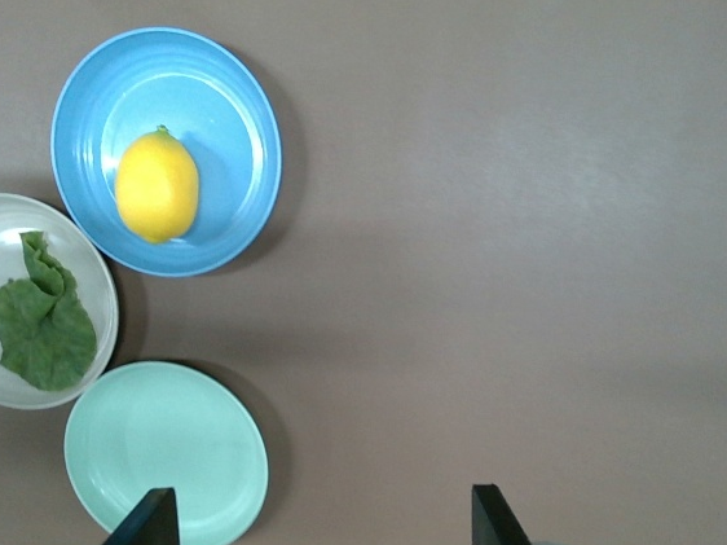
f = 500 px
**Exercise: find the lateral displacement from the fingertips to the blue plate seen at column 227, row 114. (in cm)**
left: 9.7 centimetres

**Looking down from my wrist, is the yellow lemon seen at column 157, row 187 off to my left? Yes or no?**
yes

**alignment move for the dark green lettuce seen at column 40, row 322? (in cm)**
left: 28.2 centimetres; up: 1.3 centimetres

**How far apart are the fingertips and the mint-green plate seen at column 162, row 457? (in cm)**
37.6 centimetres

**Along the tool's pointing axis, how far past the tip is the dark green lettuce seen at column 40, row 322? (in cm)**
30.3 centimetres

